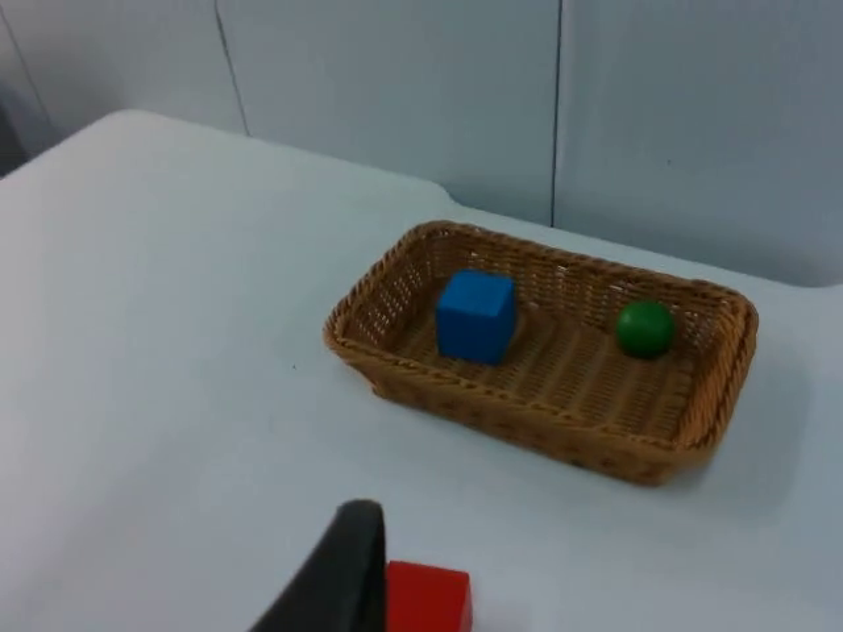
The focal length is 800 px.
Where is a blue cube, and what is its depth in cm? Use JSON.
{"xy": [476, 308], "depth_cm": 61.4}
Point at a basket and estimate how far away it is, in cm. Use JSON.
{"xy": [634, 420], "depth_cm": 59.3}
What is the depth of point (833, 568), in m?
0.51
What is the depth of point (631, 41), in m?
0.68
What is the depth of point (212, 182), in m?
0.92
